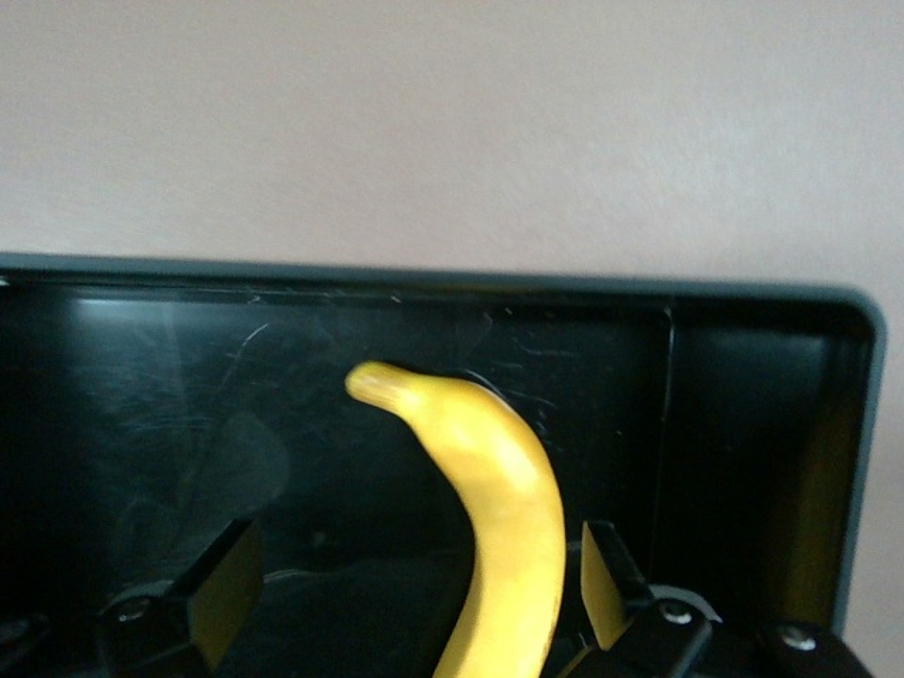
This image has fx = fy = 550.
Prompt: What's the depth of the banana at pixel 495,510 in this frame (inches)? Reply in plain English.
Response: The banana at pixel 495,510 sits about 8.1 inches away.

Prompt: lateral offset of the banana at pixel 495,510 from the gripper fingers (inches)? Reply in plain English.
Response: About 1.0 inches to the right, I think.

